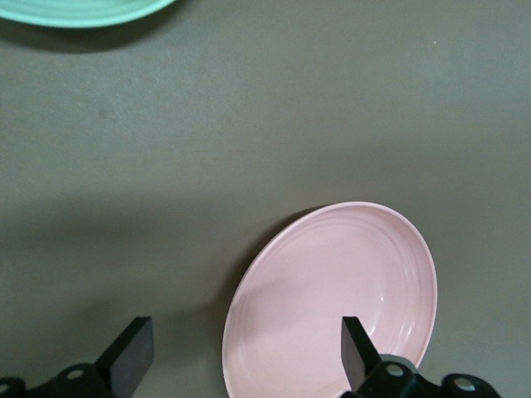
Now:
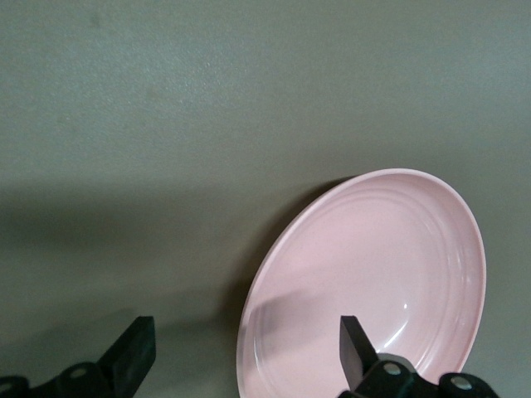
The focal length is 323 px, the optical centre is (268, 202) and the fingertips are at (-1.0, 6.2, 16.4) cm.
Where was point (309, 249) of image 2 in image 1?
[287, 256]
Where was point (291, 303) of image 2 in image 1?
[272, 298]
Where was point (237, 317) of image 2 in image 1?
[226, 308]
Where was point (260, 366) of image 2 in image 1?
[243, 347]
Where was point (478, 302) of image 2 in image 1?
[433, 303]
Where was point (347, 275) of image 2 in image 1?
[320, 278]
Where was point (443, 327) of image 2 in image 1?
[406, 325]
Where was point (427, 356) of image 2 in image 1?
[394, 349]
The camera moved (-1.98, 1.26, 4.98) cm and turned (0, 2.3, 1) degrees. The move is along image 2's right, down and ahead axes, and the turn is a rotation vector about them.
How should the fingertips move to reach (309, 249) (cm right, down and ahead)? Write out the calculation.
Same point in image 1: (287, 256)
Lens distortion: small
Without the rotation = (287, 256) rotated by (0, -2.3, -1) degrees = (275, 256)
Disparity in x = 275 - 309 = -34 px
Pixels from centre = 275 - 268 = 7 px
Depth = (focal length × move right - pixels from centre × move ahead) / disparity = (323 × (-1.98) - 7 × 4.98) / (-34) = (-639.54 - 34.86) / (-34) = -674.4 / (-34) = 19.8 cm
Right of the camera = (x - centre x) × depth / focal length = (309 - 268) × 19.8 / 323 = 2.5 cm
Down from the camera = (y - centre y) × depth / focal length = (249 - 202) × 19.8 / 323 = 2.9 cm
Offset = (right, down, depth) - fingertips = (2.5, 2.9, 19.8) - (-1.0, 6.2, 16.4) = (3.5, -3.3, 3.4) cm
If I closed now, would that point be between the fingertips? no
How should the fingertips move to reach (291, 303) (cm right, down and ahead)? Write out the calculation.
Same point in image 1: (272, 298)
Lens distortion: small
Without the rotation = (272, 298) rotated by (0, -2.3, -1) degrees = (261, 298)
Disparity in x = 261 - 291 = -30 px
Pixels from centre = 261 - 268 = -7 px
Depth = (focal length × move right - pixels from centre × move ahead) / disparity = (323 × (-1.98) - (-7) × 4.98) / (-30) = (-639.54 - (-34.86)) / (-30) = -604.68 / (-30) = 20.2 cm
Right of the camera = (x - centre x) × depth / focal length = (291 - 268) × 20.2 / 323 = 1.4 cm
Down from the camera = (y - centre y) × depth / focal length = (303 - 202) × 20.2 / 323 = 6.3 cm
Offset = (right, down, depth) - fingertips = (1.4, 6.3, 20.2) - (-1.0, 6.2, 16.4) = (2.4, 0.1, 3.8) cm
If I closed now, would that point be between the fingertips? no
